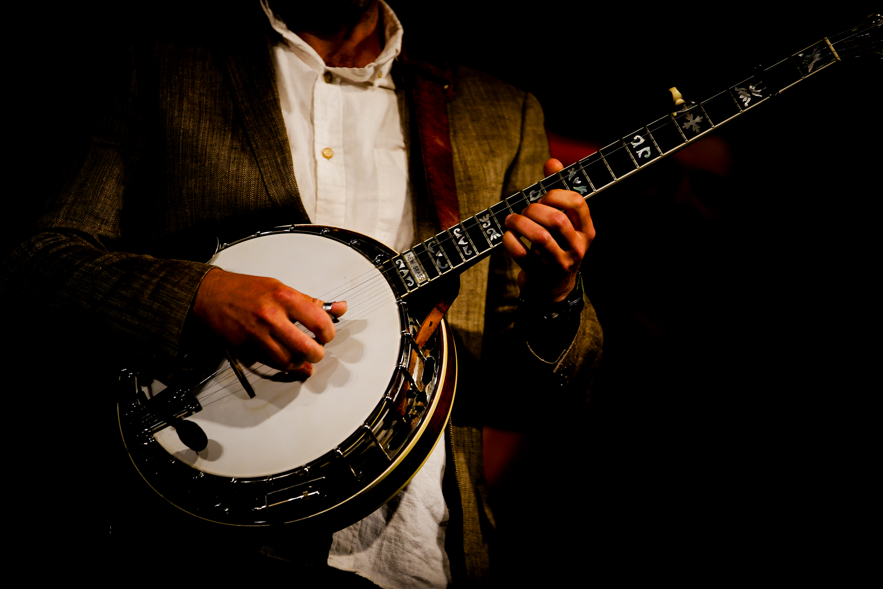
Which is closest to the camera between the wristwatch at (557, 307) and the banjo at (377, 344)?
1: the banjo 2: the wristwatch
1
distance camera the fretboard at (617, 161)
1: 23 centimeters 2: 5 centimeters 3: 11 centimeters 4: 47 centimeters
4
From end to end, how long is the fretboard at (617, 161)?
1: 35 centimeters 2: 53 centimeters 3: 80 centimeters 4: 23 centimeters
2
